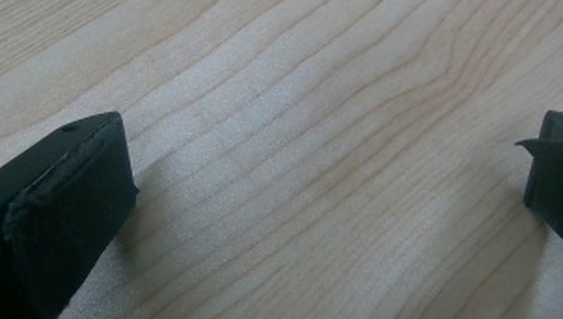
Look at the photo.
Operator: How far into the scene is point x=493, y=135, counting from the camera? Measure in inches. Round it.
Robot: 4 inches
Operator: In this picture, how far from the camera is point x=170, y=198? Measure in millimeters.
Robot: 99 millimeters
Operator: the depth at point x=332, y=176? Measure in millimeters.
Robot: 98 millimeters
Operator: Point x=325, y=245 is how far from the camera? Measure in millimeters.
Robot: 93 millimeters
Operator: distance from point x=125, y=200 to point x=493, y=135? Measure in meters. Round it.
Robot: 0.09 meters
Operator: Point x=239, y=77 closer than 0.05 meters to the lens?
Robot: no
